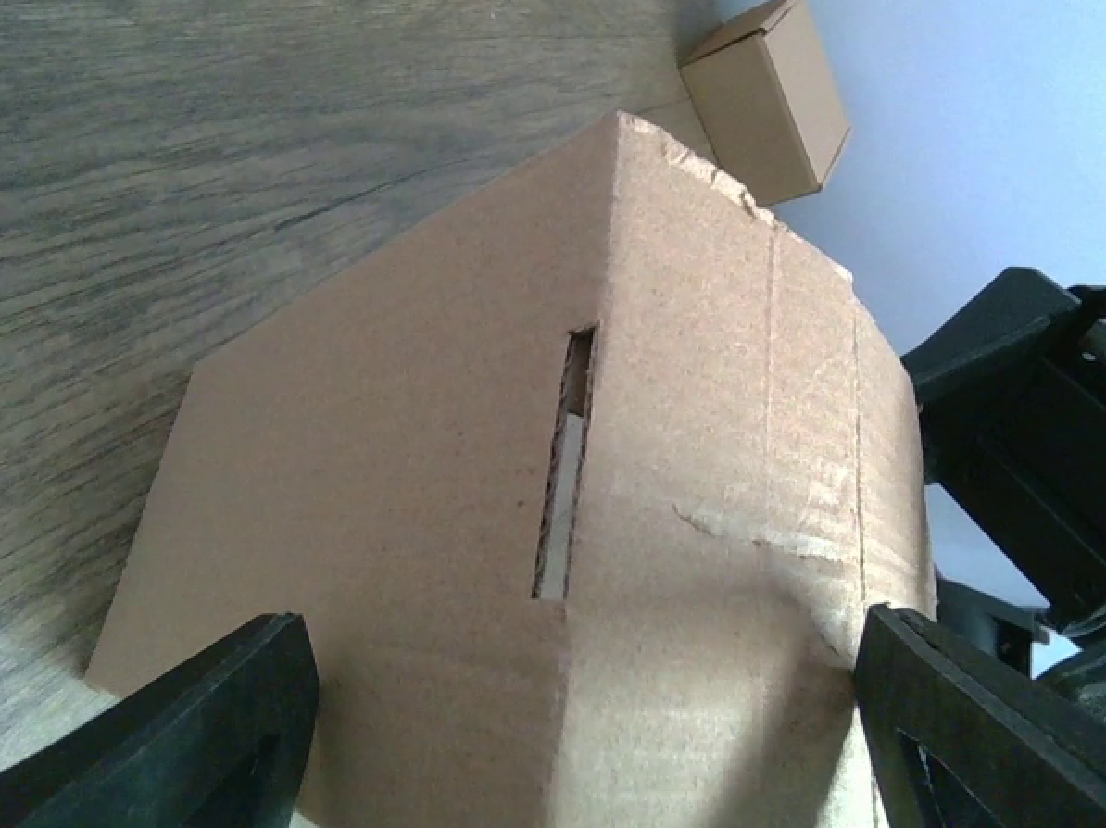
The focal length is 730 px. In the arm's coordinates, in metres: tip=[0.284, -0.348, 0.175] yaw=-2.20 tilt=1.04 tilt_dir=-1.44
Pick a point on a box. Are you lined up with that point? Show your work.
Box: pixel (571, 465)
Where the gripper would land if lowered vertically: (586, 654)
Gap right in the image ≈ -0.019 m
Gap up in the image ≈ 0.022 m
Image right, in the arm's axes = (cos(yaw), sin(yaw)) = (cos(-2.20), sin(-2.20)) = (-0.589, -0.808)
Image up, in the arm's axes = (-sin(yaw), cos(yaw)) = (0.808, -0.589)
Move = gap right × image right + gap up × image up = -0.019 × (-0.589, -0.808) + 0.022 × (0.808, -0.589) = (0.029, 0.002) m
New position = tip + move = (0.284, -0.348) + (0.029, 0.002) = (0.313, -0.346) m
Distance to move = √(0.029² + 0.002²) = 0.029 m
Lined up (within 0.02 m)? 0.029 ≥ 0.02, so no
